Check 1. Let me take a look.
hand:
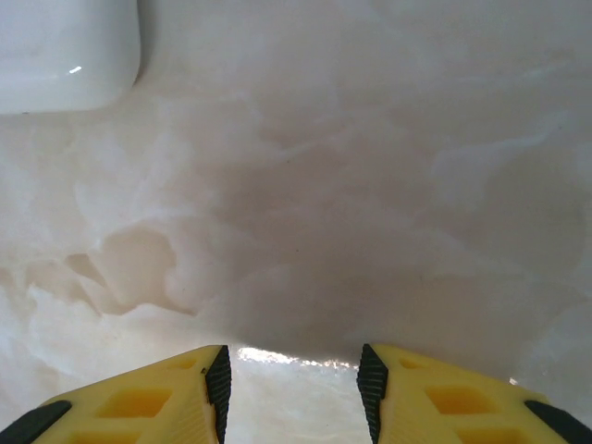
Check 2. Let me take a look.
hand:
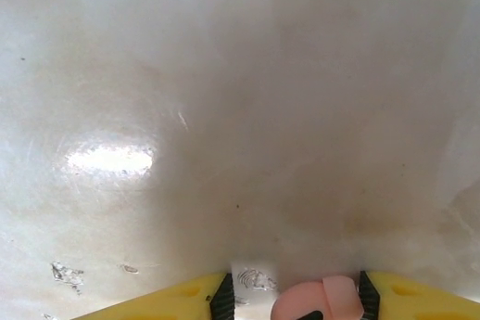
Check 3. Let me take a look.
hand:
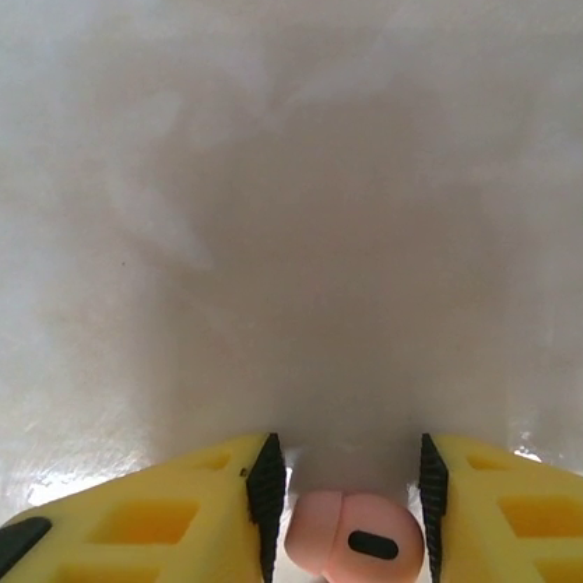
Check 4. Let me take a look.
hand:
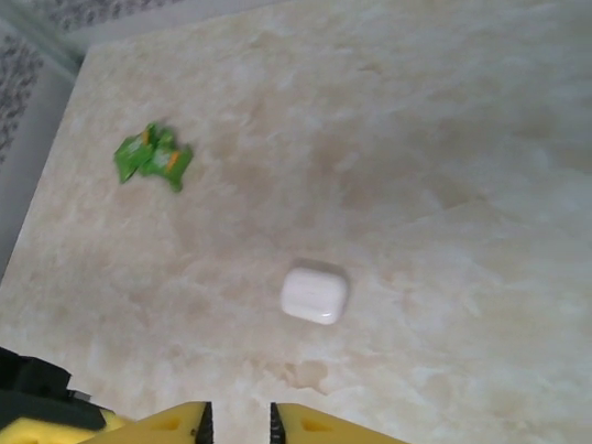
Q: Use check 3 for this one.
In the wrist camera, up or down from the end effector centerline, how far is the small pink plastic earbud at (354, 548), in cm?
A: Move 0.7 cm down.
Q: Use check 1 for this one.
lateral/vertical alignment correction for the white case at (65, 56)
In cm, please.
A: 4.9 cm left and 7.2 cm up should do it.
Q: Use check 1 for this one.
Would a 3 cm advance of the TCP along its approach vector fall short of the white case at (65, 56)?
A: No.
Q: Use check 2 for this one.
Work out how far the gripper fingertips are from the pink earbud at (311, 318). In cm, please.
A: roughly 1.0 cm
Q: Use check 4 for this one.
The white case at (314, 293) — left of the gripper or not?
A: No.
